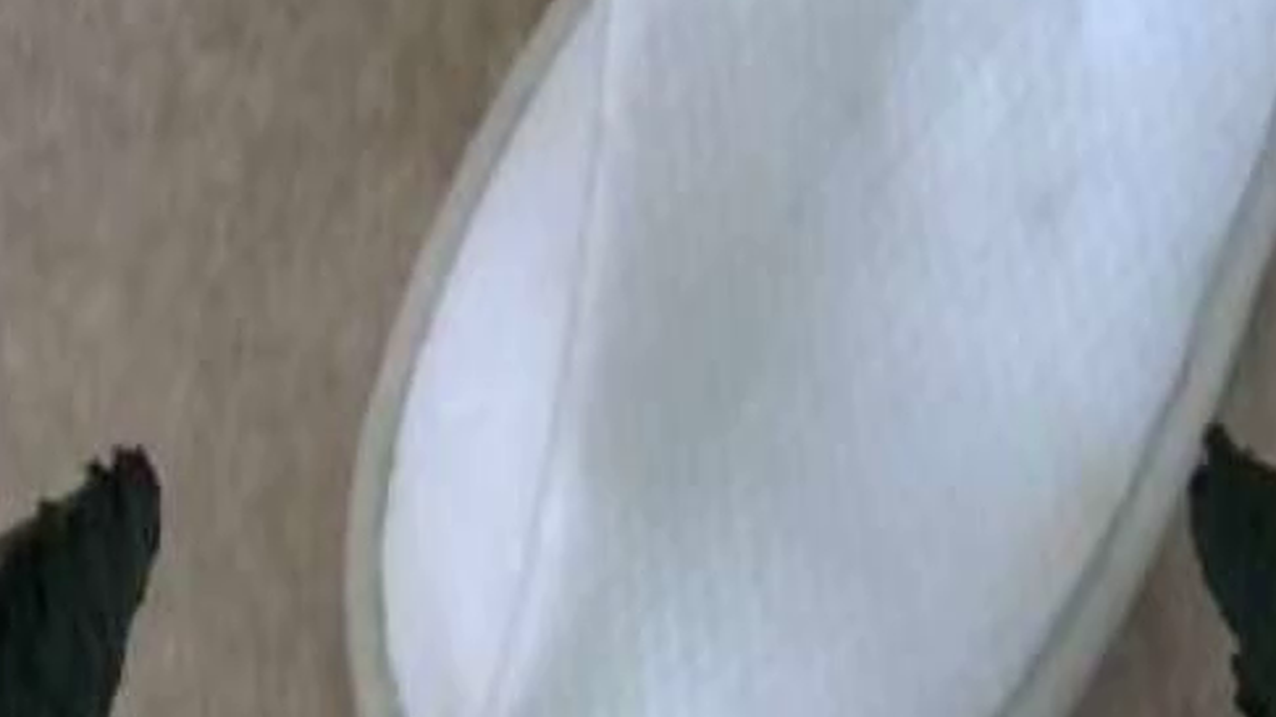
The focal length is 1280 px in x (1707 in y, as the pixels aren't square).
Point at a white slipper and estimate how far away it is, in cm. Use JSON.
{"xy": [836, 279], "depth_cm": 16.4}
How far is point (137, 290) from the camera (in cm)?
24.3
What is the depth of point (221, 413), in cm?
23.5
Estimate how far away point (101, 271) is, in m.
0.25
